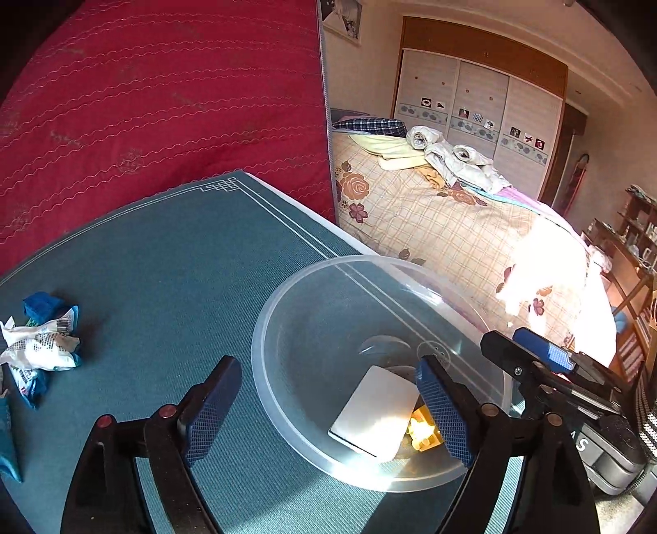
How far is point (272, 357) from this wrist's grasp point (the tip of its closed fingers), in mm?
60

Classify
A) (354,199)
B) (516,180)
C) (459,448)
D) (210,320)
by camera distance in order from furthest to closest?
(516,180) > (354,199) > (210,320) > (459,448)

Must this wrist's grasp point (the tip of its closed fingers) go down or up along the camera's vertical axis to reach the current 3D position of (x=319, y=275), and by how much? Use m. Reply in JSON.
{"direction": "up", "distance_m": 0.047}

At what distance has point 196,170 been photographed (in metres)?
0.49

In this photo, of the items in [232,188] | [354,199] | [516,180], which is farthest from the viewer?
[516,180]

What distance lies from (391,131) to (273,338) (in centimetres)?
120.2

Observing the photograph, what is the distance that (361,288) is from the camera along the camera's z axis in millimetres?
254

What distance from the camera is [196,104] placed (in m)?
0.41

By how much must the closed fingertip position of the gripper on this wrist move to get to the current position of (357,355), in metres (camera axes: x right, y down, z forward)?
(0.024, 0.023, 0.084)

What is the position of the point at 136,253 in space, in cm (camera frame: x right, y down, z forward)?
(-27.0, -4.9, 27.7)

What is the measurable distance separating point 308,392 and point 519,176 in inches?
130.79

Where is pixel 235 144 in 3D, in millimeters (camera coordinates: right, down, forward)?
(-235, -360, 528)

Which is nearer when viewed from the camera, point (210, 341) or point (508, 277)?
point (210, 341)

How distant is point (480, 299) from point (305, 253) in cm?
77.3

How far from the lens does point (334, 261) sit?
0.25m

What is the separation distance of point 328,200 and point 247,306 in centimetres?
66.6

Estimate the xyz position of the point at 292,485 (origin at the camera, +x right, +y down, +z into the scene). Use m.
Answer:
(-0.025, 0.130, 0.129)

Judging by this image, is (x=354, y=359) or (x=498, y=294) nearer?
(x=354, y=359)

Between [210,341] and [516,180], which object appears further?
[516,180]

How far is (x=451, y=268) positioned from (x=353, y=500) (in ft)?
2.96

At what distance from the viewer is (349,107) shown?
2.19 meters

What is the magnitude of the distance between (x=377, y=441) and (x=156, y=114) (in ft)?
2.19

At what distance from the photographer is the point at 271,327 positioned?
188mm

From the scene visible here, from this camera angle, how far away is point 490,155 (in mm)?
2268

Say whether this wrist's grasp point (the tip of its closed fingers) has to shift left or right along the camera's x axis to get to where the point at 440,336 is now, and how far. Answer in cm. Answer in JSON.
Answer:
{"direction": "right", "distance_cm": 11.1}

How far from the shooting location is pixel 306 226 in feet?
1.19

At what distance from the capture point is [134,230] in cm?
31.4
